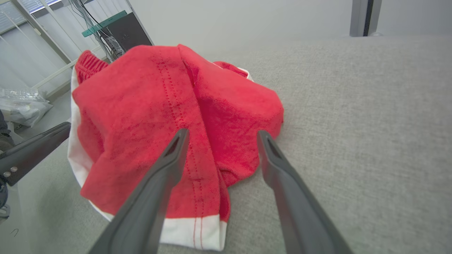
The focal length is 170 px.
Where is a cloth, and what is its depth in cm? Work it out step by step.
Pixel: (162, 92)
Edge pixels: (72, 93), (246, 177)
Apparent span = sqrt((246 - 72)**2 + (177 - 93)**2) = 193 px
Actual span ~ 13.8 cm
Distance from the camera = focal length * actual span / apparent span = 170 * 13.8 / 193 = 12.2 cm
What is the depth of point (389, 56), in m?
0.192
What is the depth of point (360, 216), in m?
0.097
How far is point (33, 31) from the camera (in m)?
1.916
